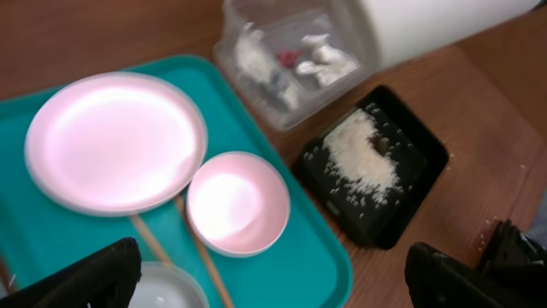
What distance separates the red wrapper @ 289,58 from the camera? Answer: 499 mm
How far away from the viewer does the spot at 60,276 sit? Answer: 65 mm
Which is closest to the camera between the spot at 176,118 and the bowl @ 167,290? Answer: the bowl @ 167,290
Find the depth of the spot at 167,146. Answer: 356 mm
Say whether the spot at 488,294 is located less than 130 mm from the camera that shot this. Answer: yes
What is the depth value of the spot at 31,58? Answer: 352 mm
